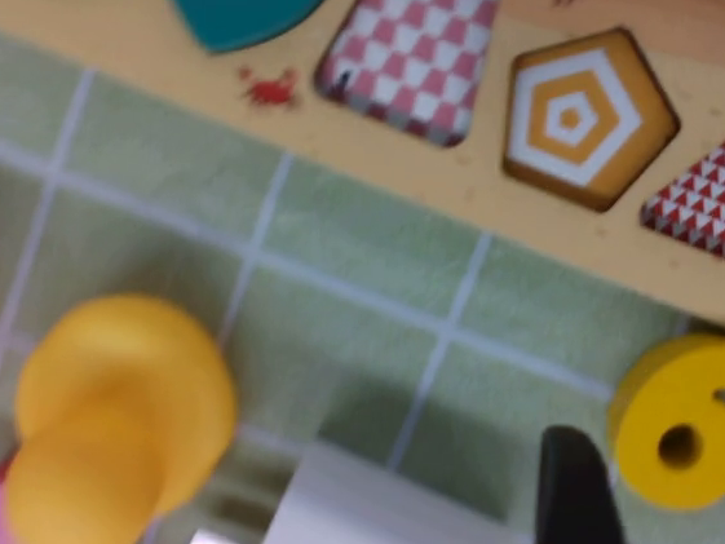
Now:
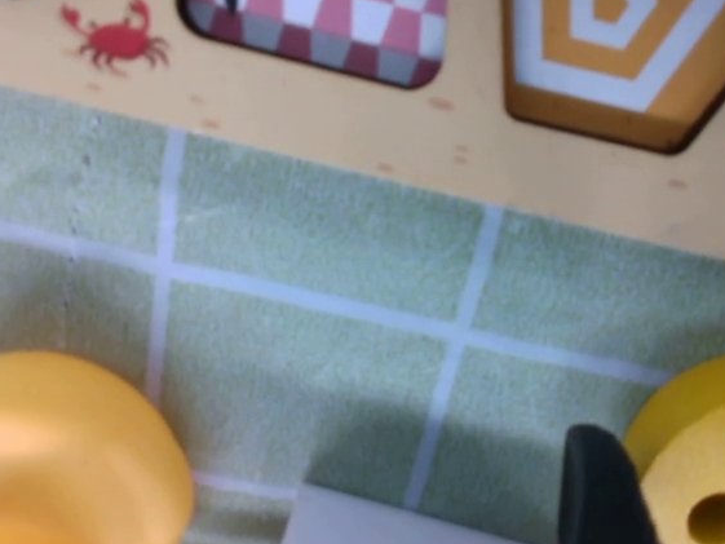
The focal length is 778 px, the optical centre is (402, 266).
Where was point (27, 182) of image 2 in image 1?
[175, 179]
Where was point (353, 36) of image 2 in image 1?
[413, 114]
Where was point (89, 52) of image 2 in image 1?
[249, 97]
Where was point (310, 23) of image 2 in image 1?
[388, 103]
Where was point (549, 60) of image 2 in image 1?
[531, 145]
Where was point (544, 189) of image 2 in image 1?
[520, 224]
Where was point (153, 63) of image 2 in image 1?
[289, 109]
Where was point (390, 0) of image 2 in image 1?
[440, 96]
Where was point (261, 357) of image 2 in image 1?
[305, 329]
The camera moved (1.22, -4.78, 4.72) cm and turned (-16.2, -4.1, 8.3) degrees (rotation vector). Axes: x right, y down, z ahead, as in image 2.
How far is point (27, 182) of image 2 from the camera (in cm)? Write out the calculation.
In image 1: (175, 179)
Lens distortion: small
Corrected for the turn = (175, 179) rotated by (16.2, 4.1, -8.3) degrees = (194, -20)
Disparity in y = -20 - 182 = -202 px
Pixels from centre = -20 - 266 = -286 px
Depth = (focal length · move down - pixels from centre · move ahead) / disparity = (778 · (-4.78) - (-286) · 4.72) / (-202) = (-3718.84 - (-1349.92)) / (-202) = -2368.92 / (-202) = 11.7 cm
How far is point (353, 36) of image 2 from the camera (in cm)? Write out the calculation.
In image 1: (413, 114)
Lens distortion: small
Corrected for the turn = (413, 114) rotated by (16.2, 4.1, -8.3) degrees = (431, -139)
Disparity in y = -139 - 36 = -175 px
Pixels from centre = -139 - 266 = -405 px
Depth = (focal length · move down - pixels from centre · move ahead) / disparity = (778 · (-4.78) - (-405) · 4.72) / (-175) = (-3718.84 - (-1911.6)) / (-175) = -1807.24 / (-175) = 10.3 cm
